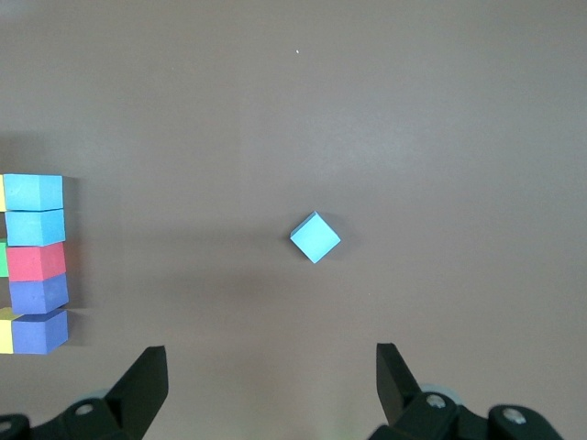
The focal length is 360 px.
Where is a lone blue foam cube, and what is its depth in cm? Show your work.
Pixel: (315, 236)
Edges: (300, 222), (328, 252)
Apparent size = sqrt((328 - 300)^2 + (252 - 222)^2) = 41 px
Physical size ≈ 6.7 cm
Distance = focal length * physical size / apparent size = 360 * 6.7 / 41 = 58.8 cm
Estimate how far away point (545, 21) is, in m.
0.588
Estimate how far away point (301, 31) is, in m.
0.602
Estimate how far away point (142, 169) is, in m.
0.641
